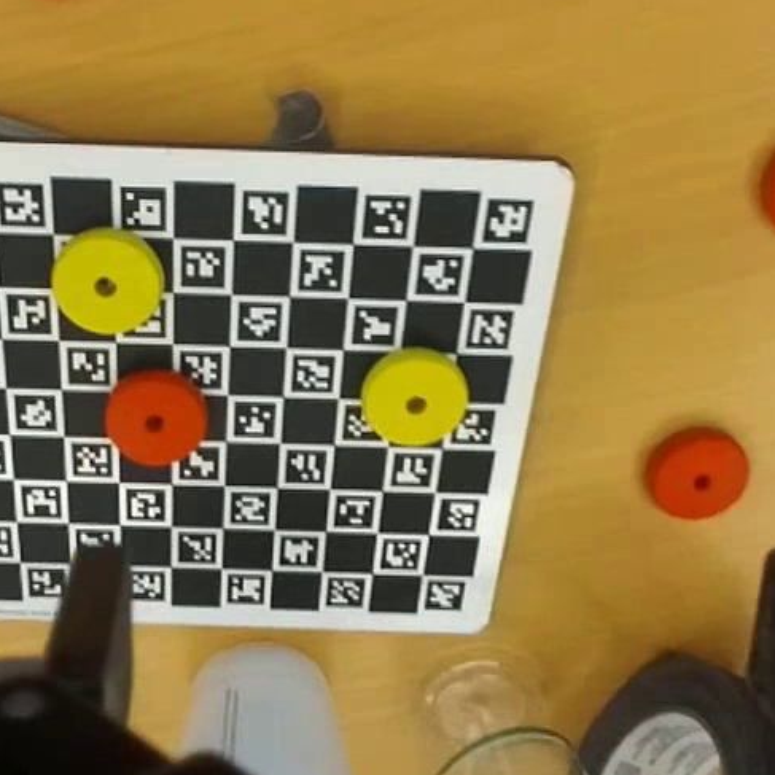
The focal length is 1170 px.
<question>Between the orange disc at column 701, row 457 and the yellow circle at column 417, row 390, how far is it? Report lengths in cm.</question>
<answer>12 cm</answer>
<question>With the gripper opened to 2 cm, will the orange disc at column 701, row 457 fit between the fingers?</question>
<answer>no</answer>
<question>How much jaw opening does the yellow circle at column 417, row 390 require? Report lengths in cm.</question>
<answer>4 cm</answer>
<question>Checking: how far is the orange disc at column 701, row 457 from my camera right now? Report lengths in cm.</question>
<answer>44 cm</answer>
